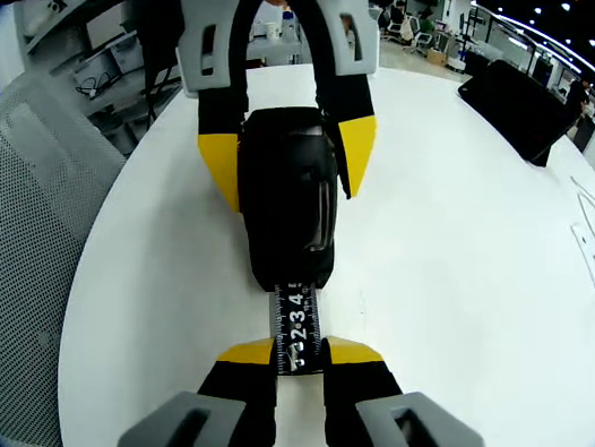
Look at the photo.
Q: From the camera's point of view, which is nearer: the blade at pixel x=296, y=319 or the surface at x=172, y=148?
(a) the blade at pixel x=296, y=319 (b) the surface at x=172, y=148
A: a
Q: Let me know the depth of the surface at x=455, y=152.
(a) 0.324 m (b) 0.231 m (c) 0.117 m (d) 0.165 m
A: b
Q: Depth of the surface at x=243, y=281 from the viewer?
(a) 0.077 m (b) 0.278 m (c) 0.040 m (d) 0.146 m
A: d
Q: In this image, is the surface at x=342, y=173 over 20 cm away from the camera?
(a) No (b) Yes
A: a
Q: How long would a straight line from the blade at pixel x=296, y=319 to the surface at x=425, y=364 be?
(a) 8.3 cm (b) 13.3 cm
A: a
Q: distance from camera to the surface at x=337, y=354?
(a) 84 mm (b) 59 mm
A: a
